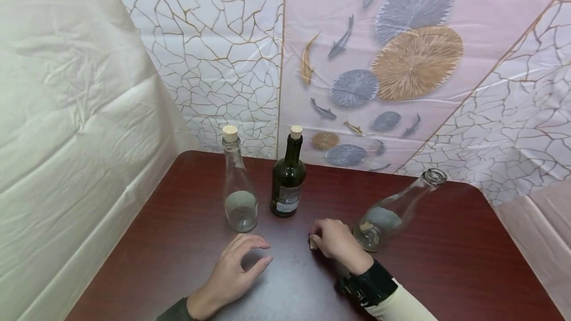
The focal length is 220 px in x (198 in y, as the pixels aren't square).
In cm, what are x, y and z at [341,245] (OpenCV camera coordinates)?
(11.9, 18.7, 42.2)

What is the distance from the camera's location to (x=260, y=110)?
0.560 m

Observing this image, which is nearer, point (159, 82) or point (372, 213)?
point (372, 213)

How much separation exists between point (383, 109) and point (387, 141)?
127 mm

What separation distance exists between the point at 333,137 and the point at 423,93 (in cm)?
22.9

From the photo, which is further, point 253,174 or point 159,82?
point 253,174

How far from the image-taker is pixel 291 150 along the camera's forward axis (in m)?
0.416

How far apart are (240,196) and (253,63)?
322 mm

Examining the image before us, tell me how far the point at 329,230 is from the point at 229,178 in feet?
0.781

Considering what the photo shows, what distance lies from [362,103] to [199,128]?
45.7 centimetres

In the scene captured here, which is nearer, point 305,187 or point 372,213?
point 372,213

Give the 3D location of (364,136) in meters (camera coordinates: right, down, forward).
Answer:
(0.224, -0.069, 0.572)

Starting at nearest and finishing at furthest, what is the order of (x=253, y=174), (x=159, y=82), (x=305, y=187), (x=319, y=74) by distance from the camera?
1. (x=319, y=74)
2. (x=159, y=82)
3. (x=305, y=187)
4. (x=253, y=174)

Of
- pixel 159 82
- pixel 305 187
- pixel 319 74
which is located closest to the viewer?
pixel 319 74

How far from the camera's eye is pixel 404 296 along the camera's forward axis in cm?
36.5

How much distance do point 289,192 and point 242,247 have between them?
0.160 meters

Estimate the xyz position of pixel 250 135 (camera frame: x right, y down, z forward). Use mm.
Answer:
(-89, -81, 635)

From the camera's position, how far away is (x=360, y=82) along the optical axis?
1.478ft

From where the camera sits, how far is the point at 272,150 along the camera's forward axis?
708 mm

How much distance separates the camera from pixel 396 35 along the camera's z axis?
0.370 meters

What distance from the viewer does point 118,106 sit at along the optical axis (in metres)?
0.437

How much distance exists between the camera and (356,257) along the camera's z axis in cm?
40.5

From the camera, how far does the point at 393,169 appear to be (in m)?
0.700
